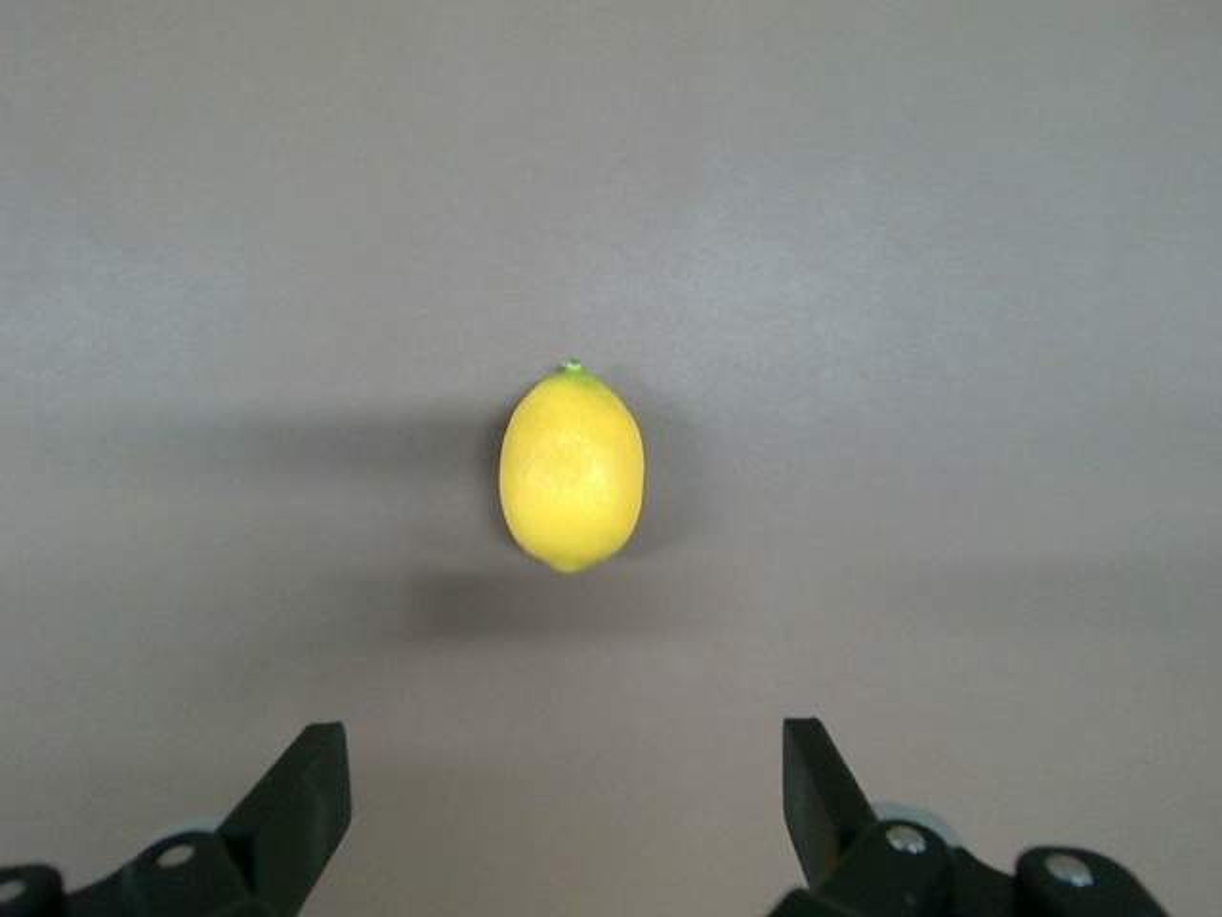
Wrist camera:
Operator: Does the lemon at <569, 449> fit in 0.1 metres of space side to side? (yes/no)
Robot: Yes.
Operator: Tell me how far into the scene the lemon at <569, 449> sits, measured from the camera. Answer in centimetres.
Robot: 30.4 centimetres.
